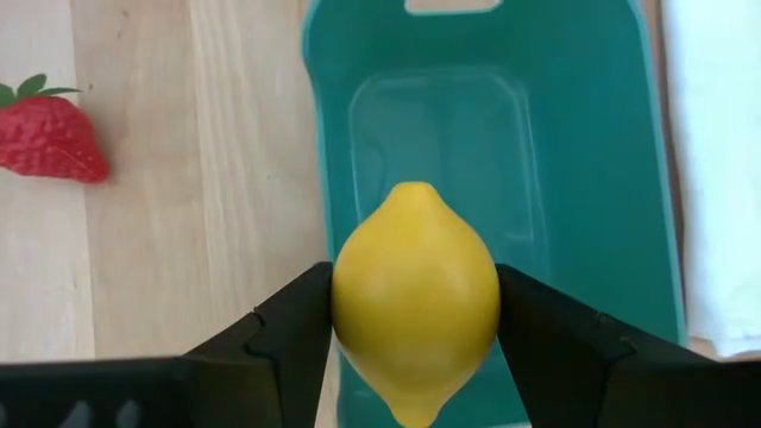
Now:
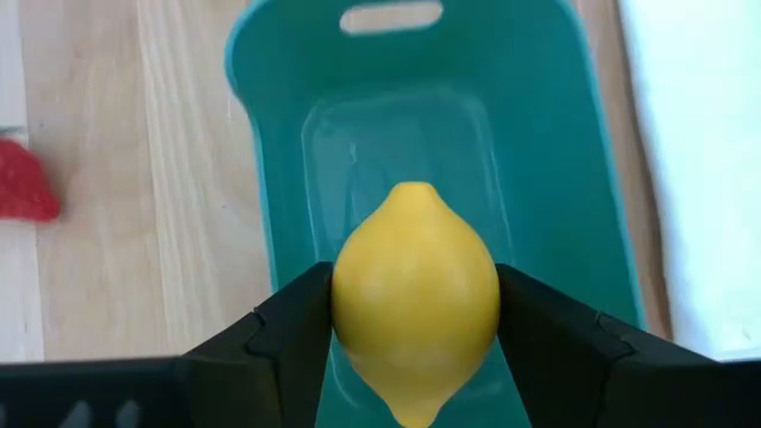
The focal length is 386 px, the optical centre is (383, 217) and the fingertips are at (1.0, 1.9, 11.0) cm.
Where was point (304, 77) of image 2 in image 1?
[363, 54]
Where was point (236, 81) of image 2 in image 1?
[309, 55]
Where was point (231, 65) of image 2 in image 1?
[307, 40]
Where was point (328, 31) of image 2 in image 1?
[393, 10]
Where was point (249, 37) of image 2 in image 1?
[326, 13]
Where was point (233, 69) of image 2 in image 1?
[309, 43]
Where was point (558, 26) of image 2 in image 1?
[619, 25]
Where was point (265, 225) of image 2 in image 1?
[324, 197]
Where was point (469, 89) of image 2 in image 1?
[515, 75]
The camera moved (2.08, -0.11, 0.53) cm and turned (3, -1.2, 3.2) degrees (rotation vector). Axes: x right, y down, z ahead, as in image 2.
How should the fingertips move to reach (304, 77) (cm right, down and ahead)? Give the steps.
Match in image 1: (363, 54)
Lens distortion: small
Without the rotation = (363, 54) rotated by (-3, 1.2, -3.2) degrees = (363, 79)
Shift in x = 363 - 304 = 59 px
Pixels from centre = 363 - 383 = -20 px
Depth = (focal length * move right - pixels from centre * move ahead) / shift = (386 * 2.08 - (-20) * 0.53) / 59 = (802.88 - (-10.6)) / 59 = 813.48 / 59 = 13.8 cm
Right of the camera = (x - centre x) * depth / focal length = (304 - 383) * 13.8 / 386 = -2.8 cm
Down from the camera = (y - centre y) * depth / focal length = (77 - 217) * 13.8 / 386 = -5.0 cm
Offset = (right, down, depth) - fingertips = (-2.8, -5.0, 13.8) - (1.0, 1.9, 11.0) = (-3.8, -6.9, 2.8) cm
Between the fingers? no
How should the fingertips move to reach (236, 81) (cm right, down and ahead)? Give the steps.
Match in image 1: (309, 55)
Lens distortion: small
Without the rotation = (309, 55) rotated by (-3, 1.2, -3.2) degrees = (311, 83)
Shift in x = 311 - 236 = 75 px
Pixels from centre = 311 - 383 = -72 px
Depth = (focal length * move right - pixels from centre * move ahead) / shift = (386 * 2.08 - (-72) * 0.53) / 75 = (802.88 - (-38.16)) / 75 = 841.04 / 75 = 11.2 cm
Right of the camera = (x - centre x) * depth / focal length = (236 - 383) * 11.2 / 386 = -4.3 cm
Down from the camera = (y - centre y) * depth / focal length = (81 - 217) * 11.2 / 386 = -3.9 cm
Offset = (right, down, depth) - fingertips = (-4.3, -3.9, 11.2) - (1.0, 1.9, 11.0) = (-5.3, -5.8, 0.2) cm
Between the fingers? no
